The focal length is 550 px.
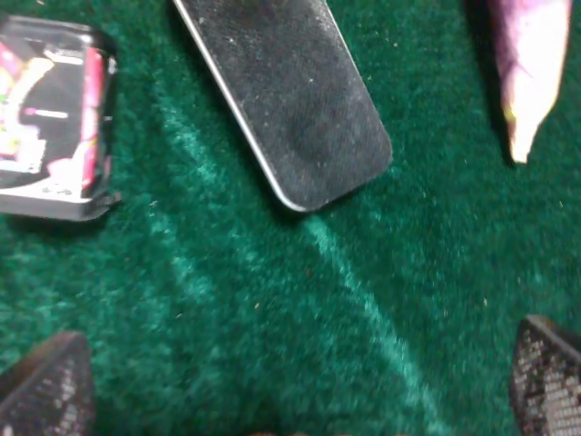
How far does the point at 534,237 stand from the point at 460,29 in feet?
0.39

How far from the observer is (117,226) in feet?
0.91

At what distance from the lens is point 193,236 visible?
283 millimetres

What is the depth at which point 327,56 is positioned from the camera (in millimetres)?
244

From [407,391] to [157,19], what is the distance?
0.769 feet

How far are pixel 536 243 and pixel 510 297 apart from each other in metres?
0.03

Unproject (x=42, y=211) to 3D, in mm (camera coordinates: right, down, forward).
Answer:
(-103, -3, 231)

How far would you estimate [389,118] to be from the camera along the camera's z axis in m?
0.28

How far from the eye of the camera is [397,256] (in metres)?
0.30

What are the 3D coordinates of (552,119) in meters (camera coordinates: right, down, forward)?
(0.137, -0.052, 0.294)

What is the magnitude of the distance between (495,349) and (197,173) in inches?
7.54

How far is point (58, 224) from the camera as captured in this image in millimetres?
274

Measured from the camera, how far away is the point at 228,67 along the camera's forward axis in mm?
240

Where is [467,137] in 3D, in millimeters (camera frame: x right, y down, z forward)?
(91, -42, 290)

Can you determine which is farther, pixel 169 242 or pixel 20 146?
pixel 169 242

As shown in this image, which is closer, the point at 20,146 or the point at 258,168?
the point at 20,146

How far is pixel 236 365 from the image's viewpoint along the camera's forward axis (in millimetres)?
298

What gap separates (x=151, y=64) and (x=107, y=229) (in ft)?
0.28

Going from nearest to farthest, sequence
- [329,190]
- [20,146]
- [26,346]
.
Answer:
[20,146]
[329,190]
[26,346]

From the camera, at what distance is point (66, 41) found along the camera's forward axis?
221mm

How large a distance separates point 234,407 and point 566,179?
21.8 centimetres

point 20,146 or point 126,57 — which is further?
point 126,57

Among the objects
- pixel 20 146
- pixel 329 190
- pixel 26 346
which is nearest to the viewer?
pixel 20 146
